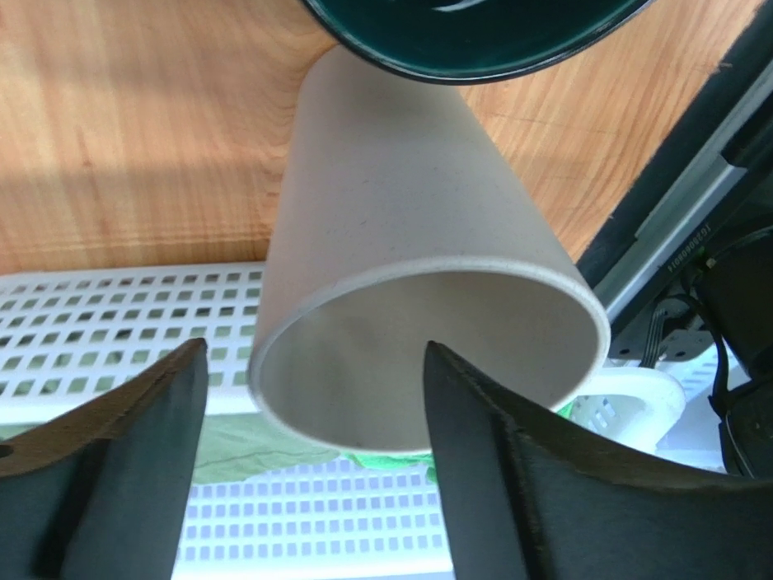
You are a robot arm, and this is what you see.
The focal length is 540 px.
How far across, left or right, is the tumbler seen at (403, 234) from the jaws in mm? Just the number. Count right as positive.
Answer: 18
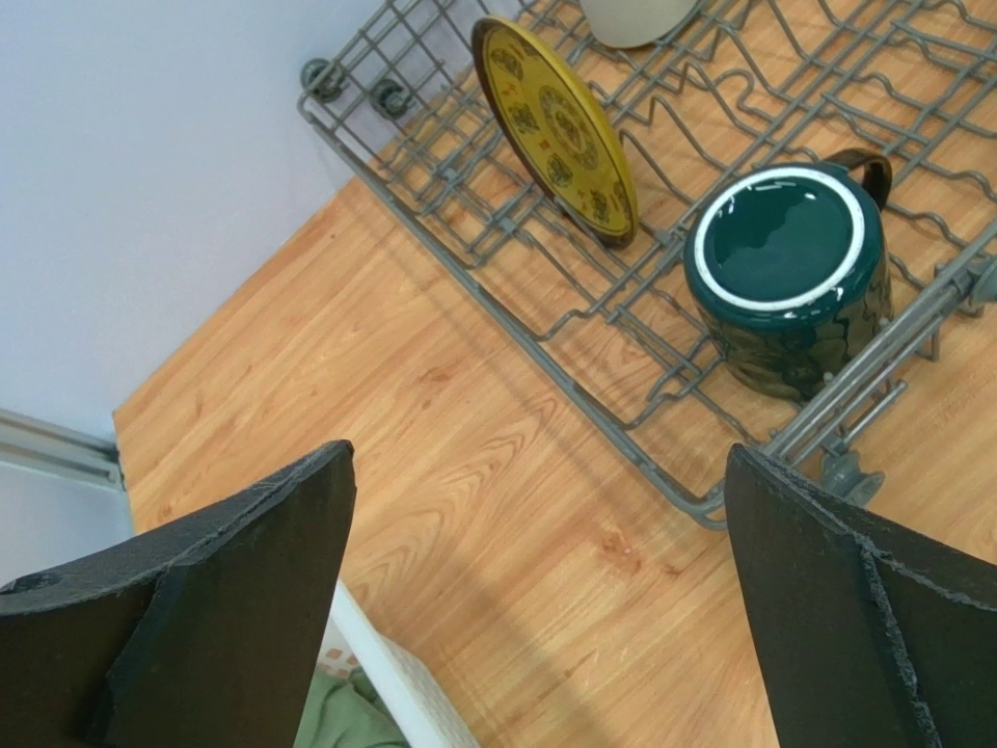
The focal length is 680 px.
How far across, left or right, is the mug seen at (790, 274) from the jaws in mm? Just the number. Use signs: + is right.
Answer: 102
